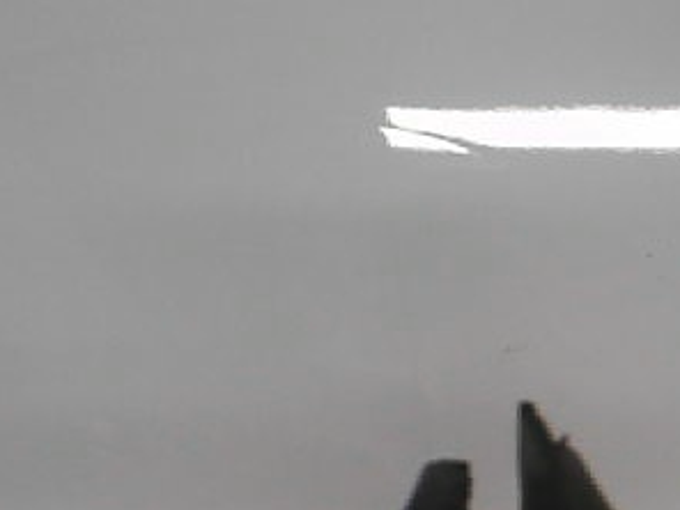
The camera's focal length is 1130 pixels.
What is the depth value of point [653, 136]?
356 millimetres
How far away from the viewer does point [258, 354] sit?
376 millimetres
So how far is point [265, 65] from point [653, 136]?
128 millimetres
